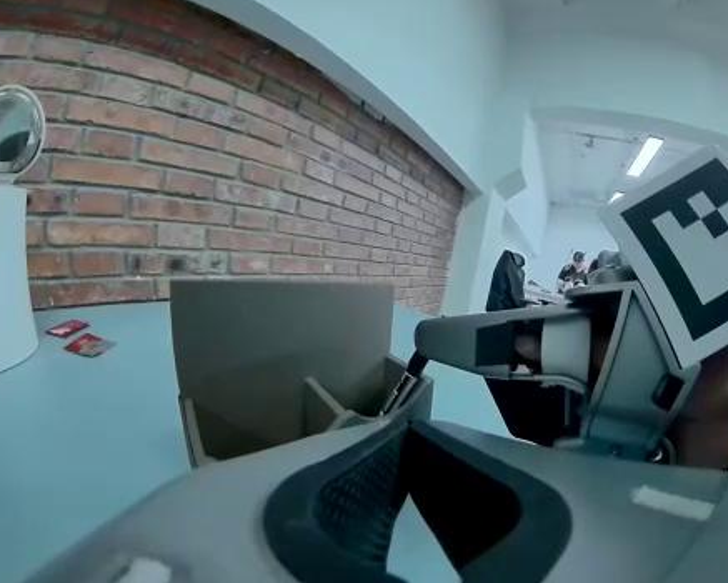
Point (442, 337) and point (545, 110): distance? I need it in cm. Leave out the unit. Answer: 195.7
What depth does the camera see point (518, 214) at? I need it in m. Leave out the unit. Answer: 2.264
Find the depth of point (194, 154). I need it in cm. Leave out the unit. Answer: 47.8
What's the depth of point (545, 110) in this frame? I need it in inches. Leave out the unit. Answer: 46.7
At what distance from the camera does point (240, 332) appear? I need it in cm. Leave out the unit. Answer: 12.7
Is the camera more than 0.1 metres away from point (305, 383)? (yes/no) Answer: yes
